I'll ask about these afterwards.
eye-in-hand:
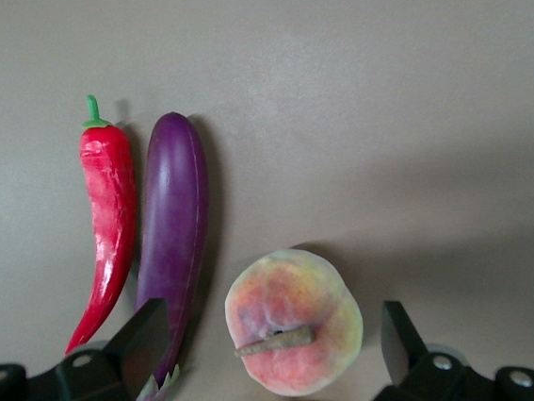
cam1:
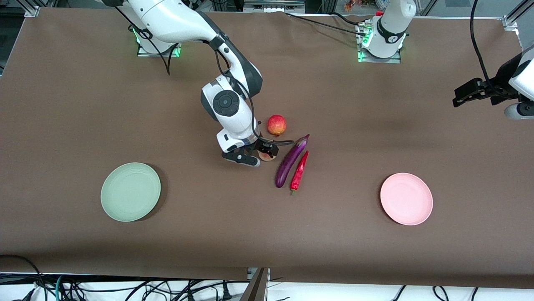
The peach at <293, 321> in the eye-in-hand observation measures 2.7 inches across.
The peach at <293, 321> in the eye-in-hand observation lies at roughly 7.3 inches from the camera.
